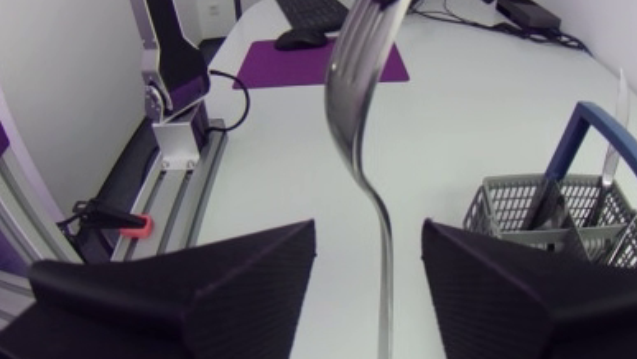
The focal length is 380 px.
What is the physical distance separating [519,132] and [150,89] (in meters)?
0.555

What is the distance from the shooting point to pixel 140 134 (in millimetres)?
1970

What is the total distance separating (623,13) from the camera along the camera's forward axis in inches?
24.39

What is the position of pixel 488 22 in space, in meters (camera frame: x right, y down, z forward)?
(0.499, -0.464, 0.960)

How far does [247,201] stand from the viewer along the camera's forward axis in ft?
1.588

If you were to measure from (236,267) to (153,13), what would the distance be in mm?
404

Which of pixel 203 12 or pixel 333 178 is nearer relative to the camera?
pixel 333 178

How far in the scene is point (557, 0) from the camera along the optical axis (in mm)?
903

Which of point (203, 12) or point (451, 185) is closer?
point (451, 185)

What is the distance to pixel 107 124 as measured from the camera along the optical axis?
1.681m

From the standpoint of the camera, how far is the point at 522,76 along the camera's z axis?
27.45 inches

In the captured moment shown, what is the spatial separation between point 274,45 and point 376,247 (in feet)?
2.007

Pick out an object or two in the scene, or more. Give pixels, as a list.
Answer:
- fork (354, 101)

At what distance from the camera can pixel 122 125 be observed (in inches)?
71.45

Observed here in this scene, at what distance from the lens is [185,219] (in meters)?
0.412

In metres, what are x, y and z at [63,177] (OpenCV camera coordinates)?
(-1.113, 0.030, 1.352)

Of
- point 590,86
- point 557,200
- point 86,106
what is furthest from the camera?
point 86,106

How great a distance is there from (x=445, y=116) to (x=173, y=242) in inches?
18.29
